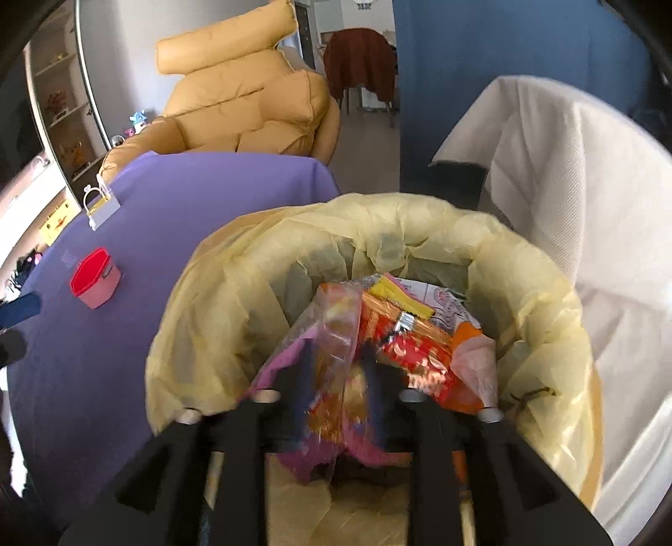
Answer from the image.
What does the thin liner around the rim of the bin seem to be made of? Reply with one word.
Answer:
Plastic
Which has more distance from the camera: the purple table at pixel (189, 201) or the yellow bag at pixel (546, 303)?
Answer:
purple table
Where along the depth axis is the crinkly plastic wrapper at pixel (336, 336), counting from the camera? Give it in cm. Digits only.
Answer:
11.8
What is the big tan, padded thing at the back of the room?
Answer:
An armchair
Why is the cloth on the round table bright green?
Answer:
It's actually purple, not green.
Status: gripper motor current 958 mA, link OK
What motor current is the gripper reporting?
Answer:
The gripper is reporting a motor current of 958 mA.
